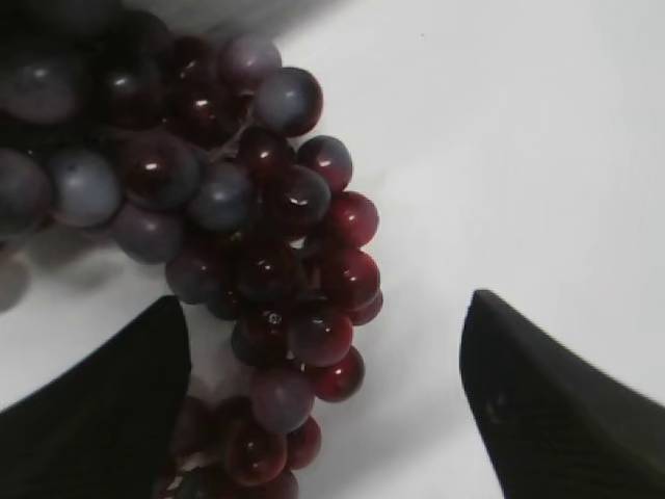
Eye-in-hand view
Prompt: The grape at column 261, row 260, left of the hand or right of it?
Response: Left, judging by the image.

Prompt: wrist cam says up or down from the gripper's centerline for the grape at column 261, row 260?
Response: Looks like up.

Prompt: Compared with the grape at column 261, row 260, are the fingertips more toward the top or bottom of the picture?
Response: The fingertips are nearer the bottom of the picture than the grape at column 261, row 260.

